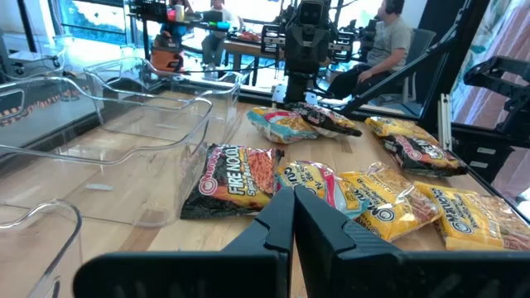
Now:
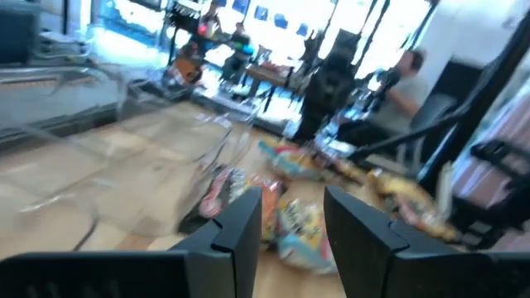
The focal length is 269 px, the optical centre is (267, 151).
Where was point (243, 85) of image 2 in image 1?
[226, 65]
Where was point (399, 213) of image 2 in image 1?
[403, 151]
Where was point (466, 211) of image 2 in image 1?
[470, 138]
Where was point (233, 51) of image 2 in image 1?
[208, 31]
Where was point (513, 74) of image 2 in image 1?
out of view
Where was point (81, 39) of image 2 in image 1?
[52, 53]
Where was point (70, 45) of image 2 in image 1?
[42, 61]
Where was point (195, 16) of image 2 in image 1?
[161, 0]
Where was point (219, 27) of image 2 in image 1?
[188, 8]
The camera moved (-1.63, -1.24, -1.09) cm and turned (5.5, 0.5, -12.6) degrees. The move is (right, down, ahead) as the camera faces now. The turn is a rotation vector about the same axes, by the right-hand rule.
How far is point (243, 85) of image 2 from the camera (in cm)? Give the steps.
Same point in image 1: (226, 65)
Lens distortion: small
Corrected for the turn = (226, 65) rotated by (-5.5, -0.5, 12.6) degrees = (241, 86)
Shift in x = 241 - 243 = -2 px, too small to triangulate
Depth by eye: about 319.8 cm
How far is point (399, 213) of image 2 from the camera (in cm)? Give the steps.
Same point in image 1: (403, 151)
Lens distortion: small
Corrected for the turn = (403, 151) rotated by (-5.5, -0.5, 12.6) degrees = (395, 206)
Shift in y = 206 - 213 = -7 px, too small to triangulate
Depth by eye: about 52.3 cm
